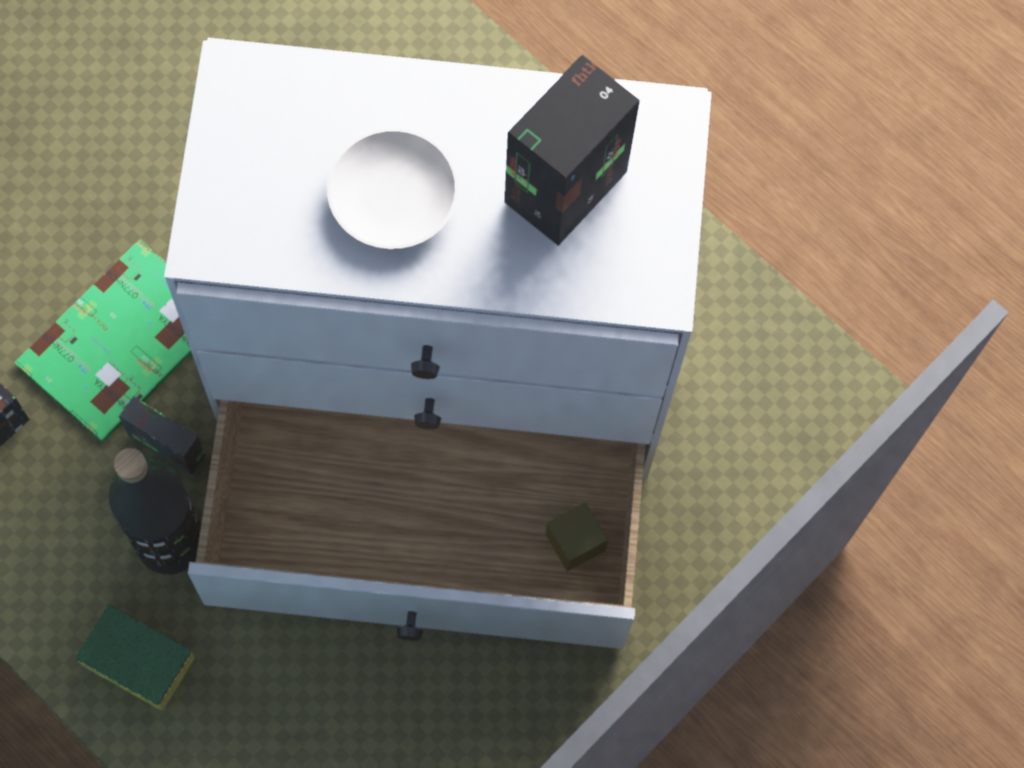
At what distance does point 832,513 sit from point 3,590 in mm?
899

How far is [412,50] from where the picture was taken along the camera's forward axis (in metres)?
2.532

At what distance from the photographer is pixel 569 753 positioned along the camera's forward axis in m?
1.968

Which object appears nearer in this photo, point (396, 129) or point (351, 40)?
point (396, 129)

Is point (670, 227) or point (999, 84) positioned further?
point (999, 84)

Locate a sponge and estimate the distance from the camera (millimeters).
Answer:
(135,657), 2253 millimeters

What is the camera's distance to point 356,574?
2316 millimetres

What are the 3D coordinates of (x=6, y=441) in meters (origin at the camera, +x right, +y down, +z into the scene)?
(-0.563, 0.064, 2.365)

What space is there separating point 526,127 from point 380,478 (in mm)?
651

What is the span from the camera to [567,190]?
182.4 cm

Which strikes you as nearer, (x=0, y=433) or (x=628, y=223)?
(x=628, y=223)

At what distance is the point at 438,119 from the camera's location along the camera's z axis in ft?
6.477

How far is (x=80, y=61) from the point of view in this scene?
2517 millimetres

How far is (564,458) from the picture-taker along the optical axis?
236.3 centimetres

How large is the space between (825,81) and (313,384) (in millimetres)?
1389

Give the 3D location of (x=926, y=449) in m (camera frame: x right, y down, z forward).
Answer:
(0.599, 0.095, 3.067)

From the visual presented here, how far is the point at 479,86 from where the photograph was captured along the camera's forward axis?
1986mm

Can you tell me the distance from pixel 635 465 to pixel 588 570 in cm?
14.7

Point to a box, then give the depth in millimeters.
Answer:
(570, 149), 1802 millimeters
